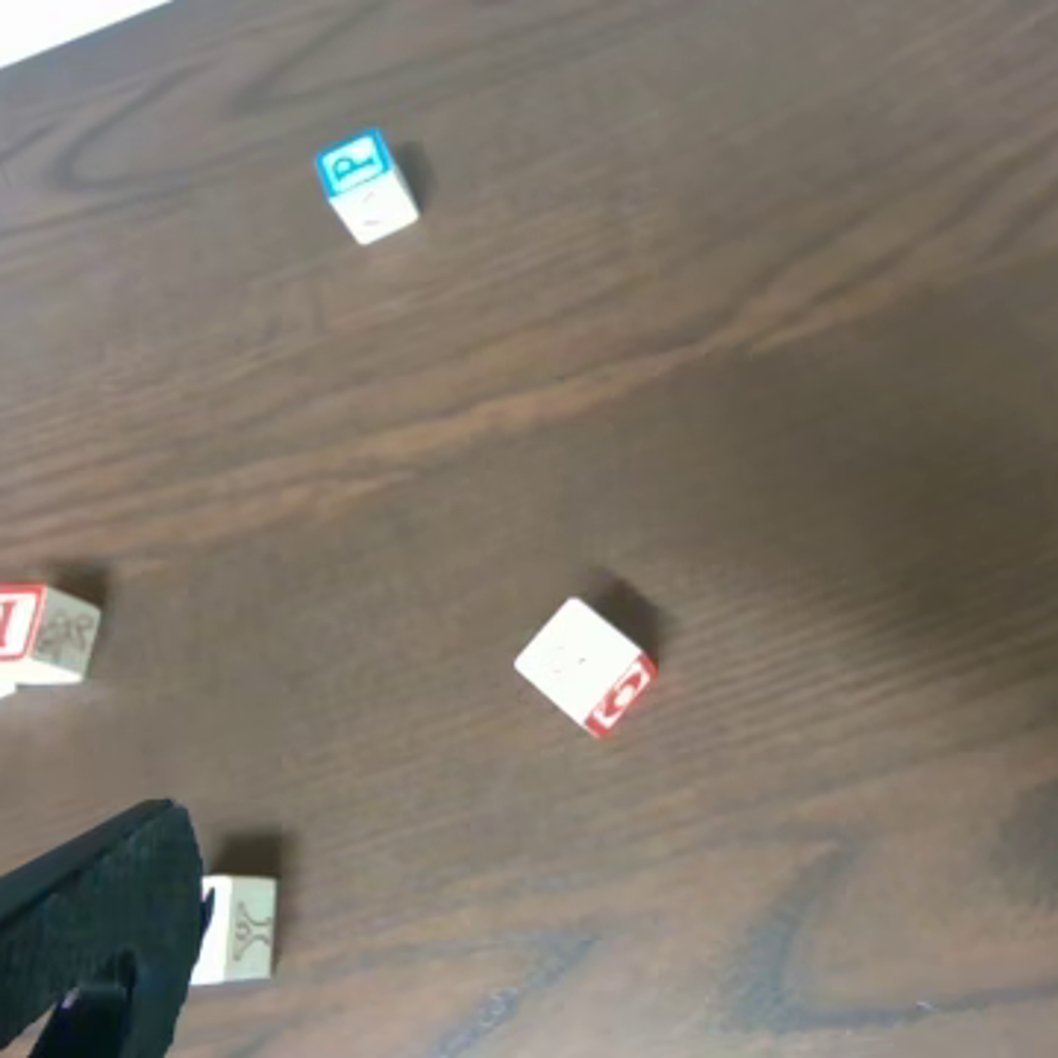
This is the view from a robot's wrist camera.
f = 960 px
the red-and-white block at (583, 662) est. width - 3.6cm
